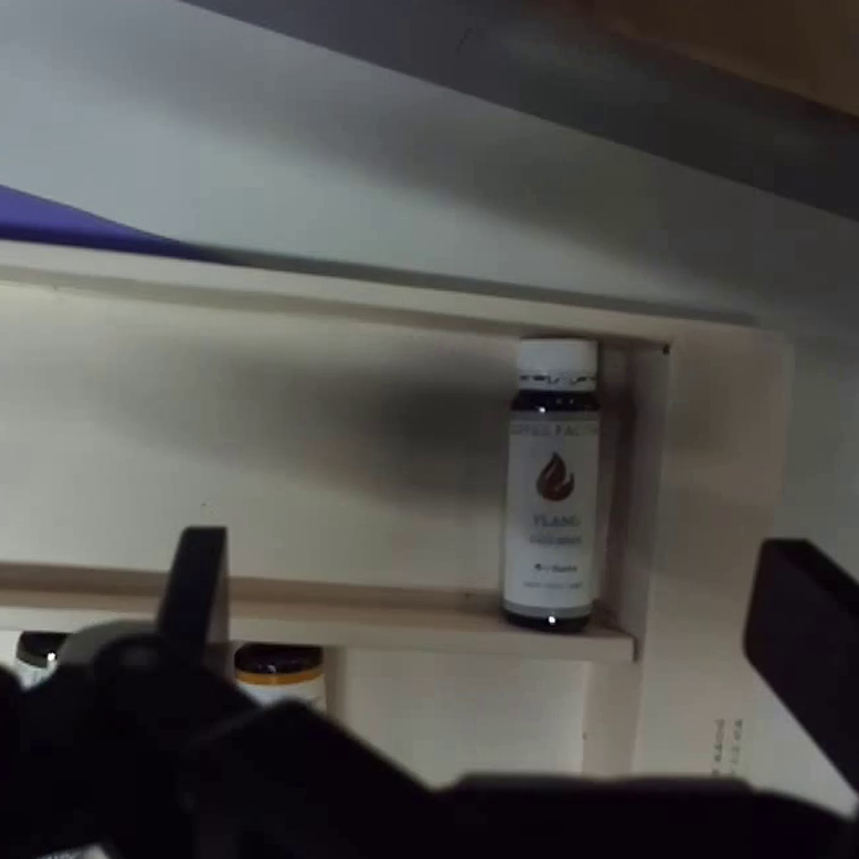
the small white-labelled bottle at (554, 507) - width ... 26 millimetres.
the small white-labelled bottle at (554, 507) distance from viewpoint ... 268 millimetres.
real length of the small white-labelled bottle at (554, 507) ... 81 millimetres.
